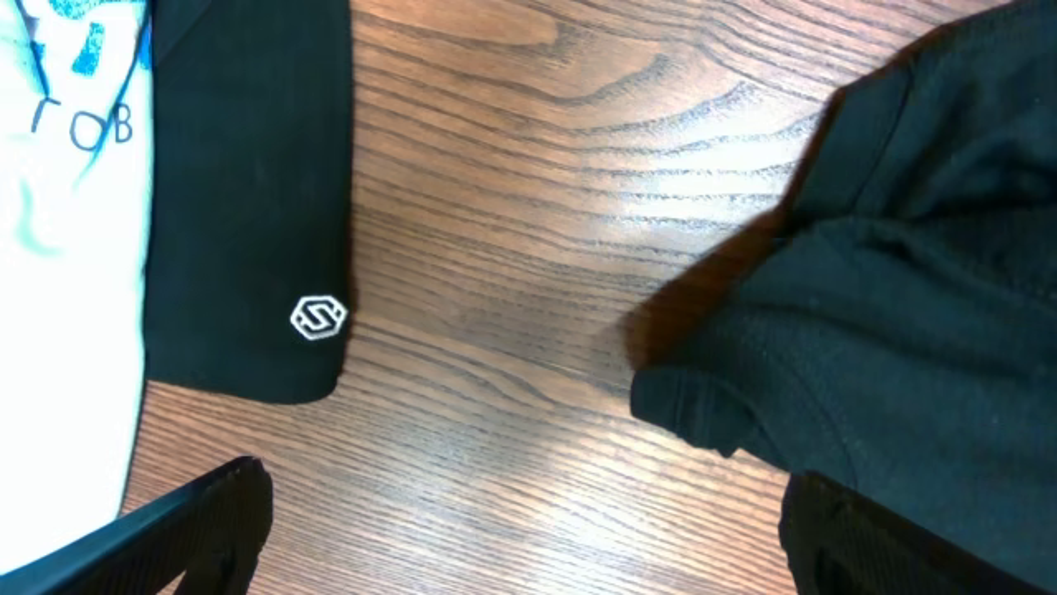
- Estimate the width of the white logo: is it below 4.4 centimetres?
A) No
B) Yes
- B
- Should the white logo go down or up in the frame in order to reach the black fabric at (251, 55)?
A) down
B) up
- B
